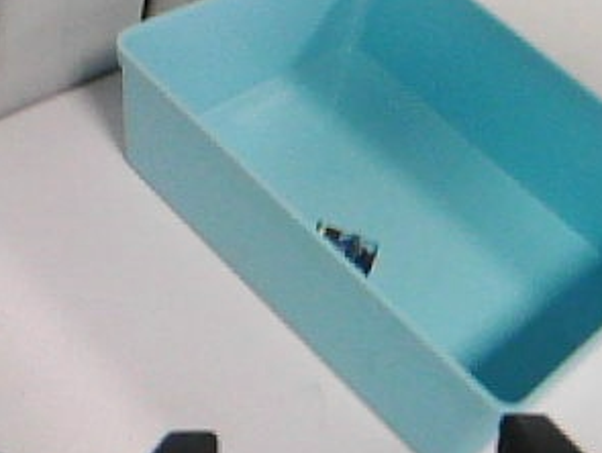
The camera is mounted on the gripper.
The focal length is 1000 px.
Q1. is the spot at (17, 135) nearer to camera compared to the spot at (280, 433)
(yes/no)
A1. no

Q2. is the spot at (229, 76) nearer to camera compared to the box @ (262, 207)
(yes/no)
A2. no

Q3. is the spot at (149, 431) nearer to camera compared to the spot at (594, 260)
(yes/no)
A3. yes

